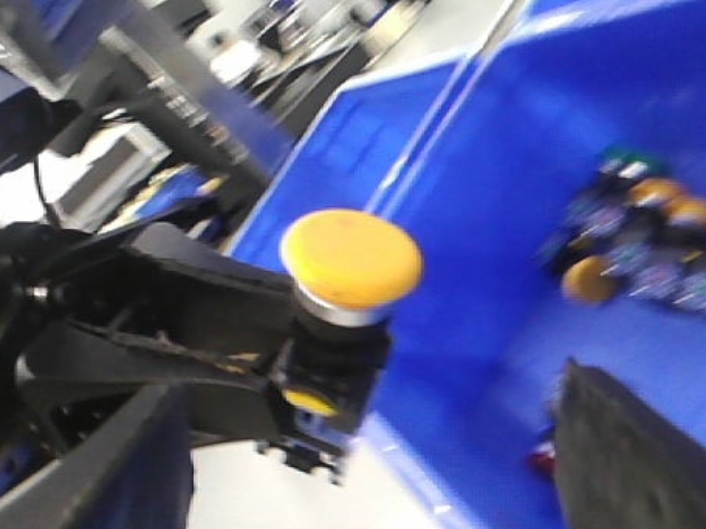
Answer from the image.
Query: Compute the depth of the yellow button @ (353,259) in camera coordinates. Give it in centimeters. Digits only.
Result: 20.3
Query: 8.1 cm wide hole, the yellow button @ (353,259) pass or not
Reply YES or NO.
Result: YES
